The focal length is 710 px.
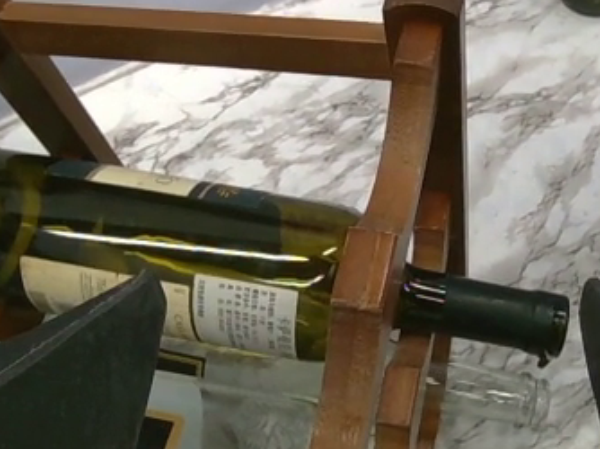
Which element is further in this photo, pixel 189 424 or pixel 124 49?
pixel 124 49

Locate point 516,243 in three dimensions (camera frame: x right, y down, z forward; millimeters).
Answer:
(155, 14, 489)

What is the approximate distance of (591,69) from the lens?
1.841 ft

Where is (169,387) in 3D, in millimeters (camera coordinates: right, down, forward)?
(-51, 65, 295)

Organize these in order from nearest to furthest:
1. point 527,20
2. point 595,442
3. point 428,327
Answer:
point 428,327, point 595,442, point 527,20

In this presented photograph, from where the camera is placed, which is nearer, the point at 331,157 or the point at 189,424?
the point at 189,424

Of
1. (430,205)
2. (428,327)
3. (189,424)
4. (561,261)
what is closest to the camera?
(189,424)

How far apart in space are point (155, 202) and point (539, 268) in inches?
10.93

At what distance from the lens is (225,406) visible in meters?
0.294

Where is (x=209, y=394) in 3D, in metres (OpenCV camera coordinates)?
(-0.036, 0.070, 0.299)

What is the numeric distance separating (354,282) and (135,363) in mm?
80

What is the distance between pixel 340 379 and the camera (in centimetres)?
20.6

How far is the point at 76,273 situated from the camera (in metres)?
0.321

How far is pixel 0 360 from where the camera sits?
0.105 meters

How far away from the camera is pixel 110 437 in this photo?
5.06 inches

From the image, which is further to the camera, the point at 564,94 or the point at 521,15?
the point at 521,15

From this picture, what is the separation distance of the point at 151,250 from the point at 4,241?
7.1cm

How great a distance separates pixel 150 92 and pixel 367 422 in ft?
1.635

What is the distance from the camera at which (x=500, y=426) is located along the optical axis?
42.4cm

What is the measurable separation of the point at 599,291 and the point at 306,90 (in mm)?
497

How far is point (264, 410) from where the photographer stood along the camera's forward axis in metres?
0.295

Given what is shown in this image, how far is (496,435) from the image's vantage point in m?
0.422

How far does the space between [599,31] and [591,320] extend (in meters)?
0.527
